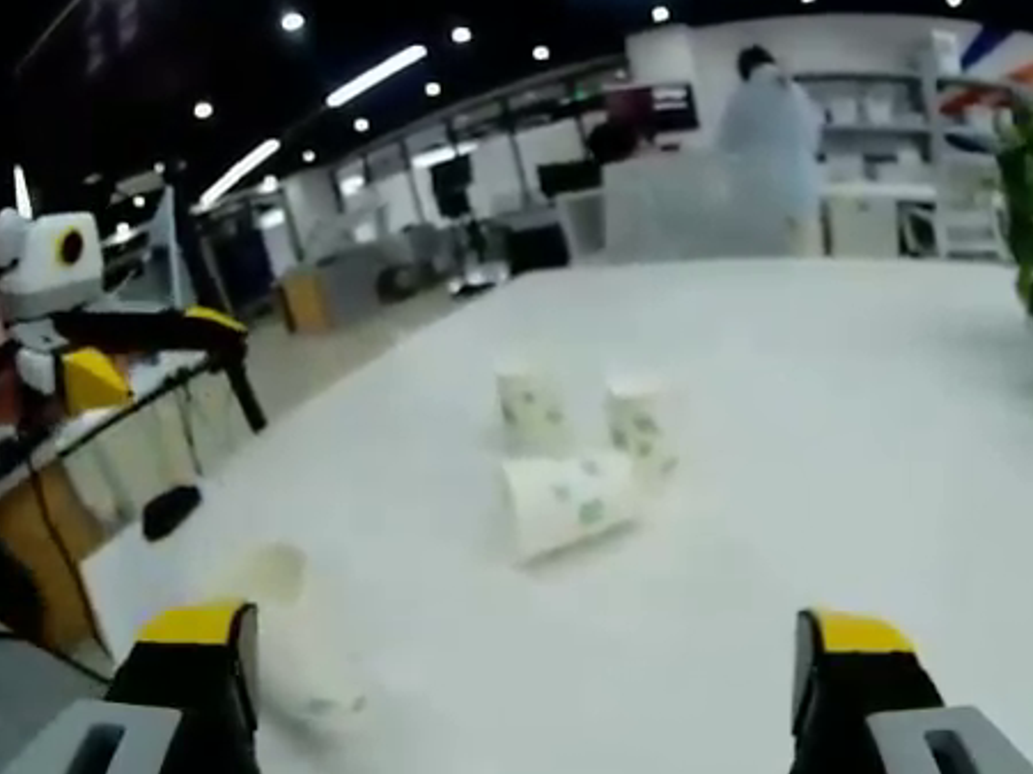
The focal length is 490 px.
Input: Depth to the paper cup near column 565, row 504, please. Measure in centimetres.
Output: 29.4 centimetres
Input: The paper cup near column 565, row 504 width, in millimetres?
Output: 53 millimetres
